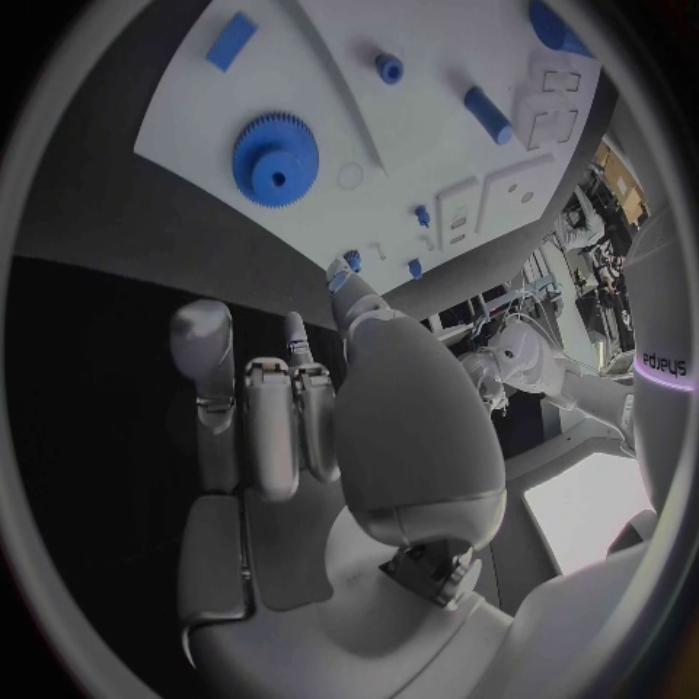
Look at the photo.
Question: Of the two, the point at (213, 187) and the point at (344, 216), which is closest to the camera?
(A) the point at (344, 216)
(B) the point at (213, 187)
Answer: B

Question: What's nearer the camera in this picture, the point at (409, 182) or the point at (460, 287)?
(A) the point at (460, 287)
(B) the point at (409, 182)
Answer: B

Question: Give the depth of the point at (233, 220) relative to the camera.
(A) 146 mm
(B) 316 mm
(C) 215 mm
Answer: A

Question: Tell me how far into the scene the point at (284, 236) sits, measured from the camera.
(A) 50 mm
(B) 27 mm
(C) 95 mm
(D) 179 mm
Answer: D

